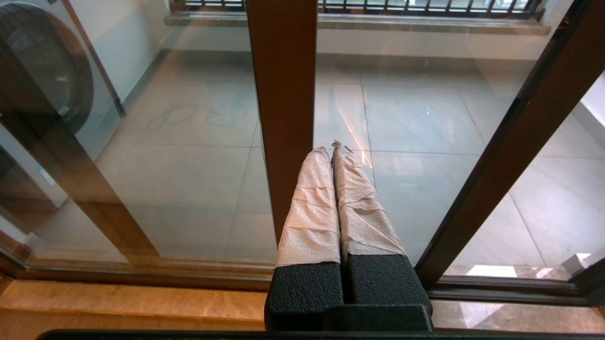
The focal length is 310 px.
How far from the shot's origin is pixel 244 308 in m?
0.901

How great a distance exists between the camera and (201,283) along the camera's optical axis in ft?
3.037

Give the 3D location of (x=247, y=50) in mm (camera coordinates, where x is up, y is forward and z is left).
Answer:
(155, 387, 70)

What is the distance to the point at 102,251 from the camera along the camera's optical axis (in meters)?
0.939

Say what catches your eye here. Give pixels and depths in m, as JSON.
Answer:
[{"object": "wooden sill", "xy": [118, 302], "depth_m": 0.932}]

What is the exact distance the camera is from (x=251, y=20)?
33.4cm

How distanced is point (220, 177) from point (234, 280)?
0.443 metres

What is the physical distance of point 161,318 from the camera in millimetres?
900

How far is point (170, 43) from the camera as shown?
0.395m

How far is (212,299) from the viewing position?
3.020 ft

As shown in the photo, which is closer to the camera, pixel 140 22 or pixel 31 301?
pixel 140 22

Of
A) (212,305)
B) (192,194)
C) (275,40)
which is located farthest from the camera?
(212,305)

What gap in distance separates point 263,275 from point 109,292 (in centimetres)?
48.9

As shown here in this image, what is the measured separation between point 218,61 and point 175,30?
60 millimetres

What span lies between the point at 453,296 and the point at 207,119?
0.989 metres

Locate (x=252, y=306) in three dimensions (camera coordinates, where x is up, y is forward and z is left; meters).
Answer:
(-0.385, 0.902, 0.148)

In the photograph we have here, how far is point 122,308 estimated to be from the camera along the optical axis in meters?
0.920

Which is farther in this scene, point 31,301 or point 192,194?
point 31,301
